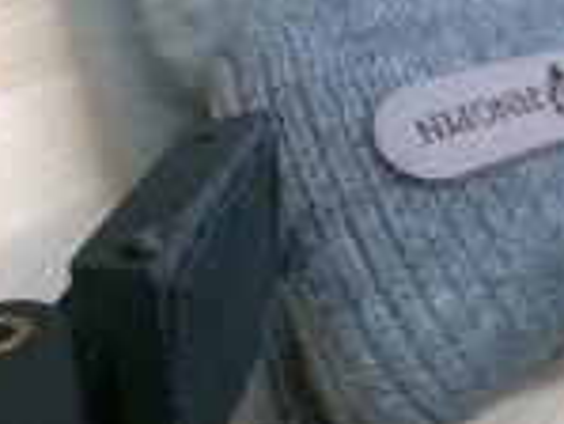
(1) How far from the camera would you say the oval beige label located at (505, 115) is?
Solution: The camera is 10.8 centimetres from the oval beige label located at (505, 115).
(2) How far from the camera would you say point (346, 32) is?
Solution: The camera is 12.8 centimetres from point (346, 32).
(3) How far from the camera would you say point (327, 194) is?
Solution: The camera is 10.5 centimetres from point (327, 194).
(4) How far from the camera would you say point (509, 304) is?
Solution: The camera is 11.6 centimetres from point (509, 304).
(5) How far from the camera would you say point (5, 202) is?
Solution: The camera is 15.9 centimetres from point (5, 202).
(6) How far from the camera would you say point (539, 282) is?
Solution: The camera is 11.7 centimetres from point (539, 282).
